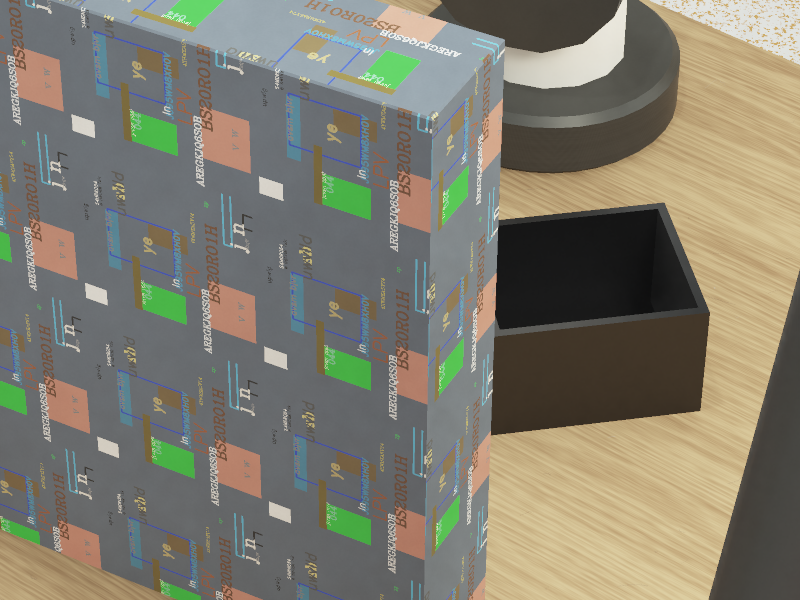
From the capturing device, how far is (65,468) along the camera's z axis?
120.2 centimetres

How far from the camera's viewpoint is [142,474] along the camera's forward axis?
118.0 cm

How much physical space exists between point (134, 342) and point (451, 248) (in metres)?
0.156

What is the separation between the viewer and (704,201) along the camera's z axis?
1.436 meters

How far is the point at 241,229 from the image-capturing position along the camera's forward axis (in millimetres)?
1068

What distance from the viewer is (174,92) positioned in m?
1.044

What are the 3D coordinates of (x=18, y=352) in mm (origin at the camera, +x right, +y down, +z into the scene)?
(-156, 21, 1173)

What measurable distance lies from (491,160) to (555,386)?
25.2 cm

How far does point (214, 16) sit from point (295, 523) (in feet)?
0.733

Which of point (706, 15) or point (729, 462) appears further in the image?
point (706, 15)

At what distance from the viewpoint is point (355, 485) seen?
1120 mm

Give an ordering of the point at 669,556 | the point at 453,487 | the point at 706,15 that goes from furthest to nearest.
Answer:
the point at 706,15 > the point at 669,556 > the point at 453,487

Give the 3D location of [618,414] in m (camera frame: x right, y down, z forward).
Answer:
(0.099, 0.052, 1.306)

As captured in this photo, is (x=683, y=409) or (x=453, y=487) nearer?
(x=453, y=487)

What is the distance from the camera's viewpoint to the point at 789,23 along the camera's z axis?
2.852 metres

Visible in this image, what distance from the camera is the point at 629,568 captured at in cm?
123.4

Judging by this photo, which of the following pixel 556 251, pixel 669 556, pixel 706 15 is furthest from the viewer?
pixel 706 15

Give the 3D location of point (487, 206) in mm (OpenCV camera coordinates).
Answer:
(32, -35, 1067)

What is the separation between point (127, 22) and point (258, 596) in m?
0.273

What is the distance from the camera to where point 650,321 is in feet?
4.178

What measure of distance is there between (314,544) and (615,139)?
1.218 feet

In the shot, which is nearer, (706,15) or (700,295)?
(700,295)

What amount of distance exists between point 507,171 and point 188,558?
13.40 inches
